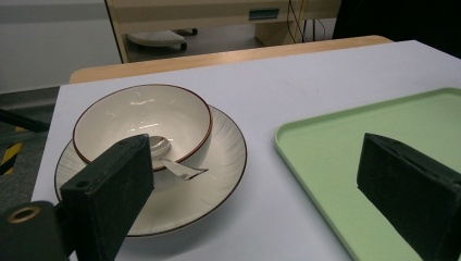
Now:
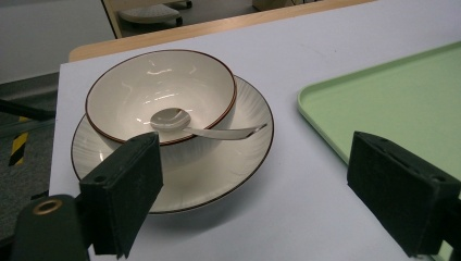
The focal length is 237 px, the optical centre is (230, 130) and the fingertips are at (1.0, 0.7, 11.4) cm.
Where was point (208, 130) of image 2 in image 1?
[177, 164]
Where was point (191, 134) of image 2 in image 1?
[163, 165]
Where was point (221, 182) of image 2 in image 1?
[191, 210]
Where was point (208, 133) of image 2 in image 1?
[176, 166]
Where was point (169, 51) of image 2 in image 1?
[155, 86]
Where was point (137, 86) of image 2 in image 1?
[123, 115]
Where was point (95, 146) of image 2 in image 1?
[78, 167]
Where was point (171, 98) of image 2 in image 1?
[155, 127]
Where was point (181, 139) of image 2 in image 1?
[154, 169]
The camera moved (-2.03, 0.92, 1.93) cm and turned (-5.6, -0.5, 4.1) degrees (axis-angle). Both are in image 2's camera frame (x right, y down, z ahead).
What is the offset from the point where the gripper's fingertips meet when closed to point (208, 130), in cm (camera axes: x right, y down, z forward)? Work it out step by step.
Match in image 1: (177, 164)
Lens distortion: small
Without the rotation = (177, 164) rotated by (5.6, 0.5, -4.1) degrees = (181, 144)
Shift in x = 181 - 208 = -27 px
Pixels from centre = 181 - 230 = -49 px
Depth = (focal length * move right - pixels from centre * move ahead) / shift = (237 * (-2.03) - (-49) * 1.93) / (-27) = (-481.11 - (-94.57)) / (-27) = -386.54 / (-27) = 14.3 cm
Right of the camera = (x - centre x) * depth / focal length = (208 - 230) * 14.3 / 237 = -1.3 cm
Down from the camera = (y - centre y) * depth / focal length = (130 - 130) * 14.3 / 237 = 0.0 cm
Offset = (right, down, depth) - fingertips = (-1.3, 0.0, 14.3) - (1.0, 0.7, 11.4) = (-2.3, -0.7, 2.9) cm
Between the fingers? no
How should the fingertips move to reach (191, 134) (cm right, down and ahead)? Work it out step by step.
Match in image 1: (163, 165)
Lens distortion: small
Without the rotation = (163, 165) rotated by (5.6, 0.5, -4.1) degrees = (168, 146)
Shift in x = 168 - 191 = -23 px
Pixels from centre = 168 - 230 = -62 px
Depth = (focal length * move right - pixels from centre * move ahead) / shift = (237 * (-2.03) - (-62) * 1.93) / (-23) = (-481.11 - (-119.66)) / (-23) = -361.45 / (-23) = 15.7 cm
Right of the camera = (x - centre x) * depth / focal length = (191 - 230) * 15.7 / 237 = -2.6 cm
Down from the camera = (y - centre y) * depth / focal length = (134 - 130) * 15.7 / 237 = 0.3 cm
Offset = (right, down, depth) - fingertips = (-2.6, 0.3, 15.7) - (1.0, 0.7, 11.4) = (-3.6, -0.4, 4.3) cm
Between the fingers? no
